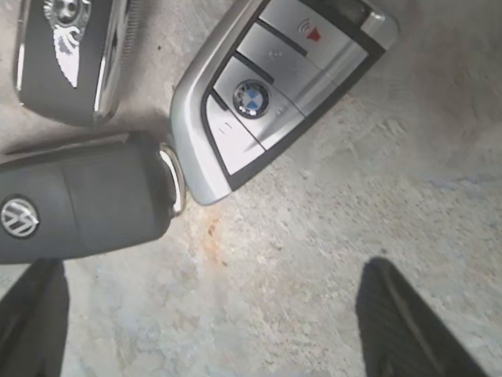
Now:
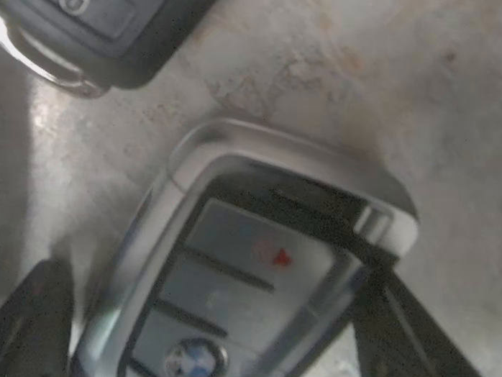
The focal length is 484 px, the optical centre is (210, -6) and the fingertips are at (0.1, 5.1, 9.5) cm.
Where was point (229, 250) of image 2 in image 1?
[284, 25]
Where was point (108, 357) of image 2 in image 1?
[199, 85]
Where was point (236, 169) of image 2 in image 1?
out of view
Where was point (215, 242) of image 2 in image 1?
[277, 18]
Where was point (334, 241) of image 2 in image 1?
[347, 30]
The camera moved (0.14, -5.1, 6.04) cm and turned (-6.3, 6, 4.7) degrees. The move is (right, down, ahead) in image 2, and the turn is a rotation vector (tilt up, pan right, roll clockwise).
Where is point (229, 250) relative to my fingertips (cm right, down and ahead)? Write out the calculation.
In image 1: (284, 25)
Lens distortion: small
Corrected for the turn = (284, 25) rotated by (6.3, -6, -4.7) degrees = (233, -32)
Disparity in y = -32 - 250 = -282 px
Pixels from centre = -32 - (-6) = -26 px
Depth = (focal length * move down - pixels from centre * move ahead) / disparity = (484 * (-5.1) - (-26) * 6.04) / (-282) = (-2468.4 - (-157.04)) / (-282) = -2311.36 / (-282) = 8.2 cm
Right of the camera ~ 0.3 cm
Down from the camera ~ 4.0 cm
Offset = (right, down, depth) - fingertips = (0.3, 4.0, 8.2) - (0.1, 5.1, 9.5) = (0.2, -1.1, -1.3) cm
Is that point where the fingertips would close? maybe
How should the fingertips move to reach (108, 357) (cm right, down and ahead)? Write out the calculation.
In image 1: (199, 85)
Lens distortion: small
Corrected for the turn = (199, 85) rotated by (6.3, -6, -4.7) degrees = (154, 34)
Disparity in y = 34 - 357 = -323 px
Pixels from centre = 34 - (-6) = 40 px
Depth = (focal length * move down - pixels from centre * move ahead) / disparity = (484 * (-5.1) - 40 * 6.04) / (-323) = (-2468.4 - 241.6) / (-323) = -2710 / (-323) = 8.4 cm
Right of the camera ~ -1.8 cm
Down from the camera ~ 5.9 cm
Offset = (right, down, depth) - fingertips = (-1.8, 5.9, 8.4) - (0.1, 5.1, 9.5) = (-1.9, 0.8, -1.1) cm
Is that point where the fingertips would close? yes
